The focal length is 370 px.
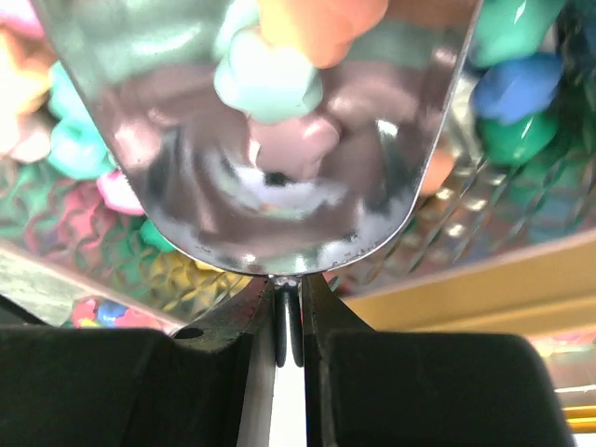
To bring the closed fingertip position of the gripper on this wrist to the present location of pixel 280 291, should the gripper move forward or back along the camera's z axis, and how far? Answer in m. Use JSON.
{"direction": "back", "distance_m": 0.038}

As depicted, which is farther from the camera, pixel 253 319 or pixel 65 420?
pixel 253 319

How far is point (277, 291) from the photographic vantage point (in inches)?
4.34

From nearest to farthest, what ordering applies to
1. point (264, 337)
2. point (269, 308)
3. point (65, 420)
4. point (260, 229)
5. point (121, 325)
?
point (65, 420) → point (264, 337) → point (269, 308) → point (260, 229) → point (121, 325)

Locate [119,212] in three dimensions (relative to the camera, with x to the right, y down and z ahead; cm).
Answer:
(-8.0, -0.4, 15.7)

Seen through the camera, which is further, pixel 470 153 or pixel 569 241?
pixel 470 153

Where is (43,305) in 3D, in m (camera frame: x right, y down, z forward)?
(-0.197, 0.063, 0.271)

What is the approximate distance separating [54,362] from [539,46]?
126 mm

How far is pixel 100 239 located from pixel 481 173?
6.06 inches

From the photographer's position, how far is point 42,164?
0.135 meters

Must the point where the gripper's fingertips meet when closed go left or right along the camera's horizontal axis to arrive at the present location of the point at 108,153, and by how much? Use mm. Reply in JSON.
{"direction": "left", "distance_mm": 66}

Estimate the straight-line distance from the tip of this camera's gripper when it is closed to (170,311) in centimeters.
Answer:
6.6

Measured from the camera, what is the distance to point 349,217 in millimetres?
118

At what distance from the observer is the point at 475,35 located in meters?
0.098

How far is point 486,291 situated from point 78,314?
0.266 m

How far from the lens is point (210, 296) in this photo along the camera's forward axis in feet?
0.590

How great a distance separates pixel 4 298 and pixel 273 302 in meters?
0.271

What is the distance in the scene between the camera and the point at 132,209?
150mm

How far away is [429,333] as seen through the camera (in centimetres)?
3.5

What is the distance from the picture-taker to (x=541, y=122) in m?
0.115

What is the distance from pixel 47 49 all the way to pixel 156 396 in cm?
12.1

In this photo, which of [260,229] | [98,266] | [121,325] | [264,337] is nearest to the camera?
[264,337]

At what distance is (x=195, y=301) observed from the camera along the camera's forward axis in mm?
178

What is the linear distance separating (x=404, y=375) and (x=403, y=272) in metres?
0.107

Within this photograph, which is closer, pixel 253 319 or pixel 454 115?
pixel 253 319

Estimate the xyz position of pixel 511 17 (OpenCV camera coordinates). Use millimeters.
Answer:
(53, -52, 93)

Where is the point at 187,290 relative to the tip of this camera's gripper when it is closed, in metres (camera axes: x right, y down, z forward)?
(-0.052, 0.015, 0.028)
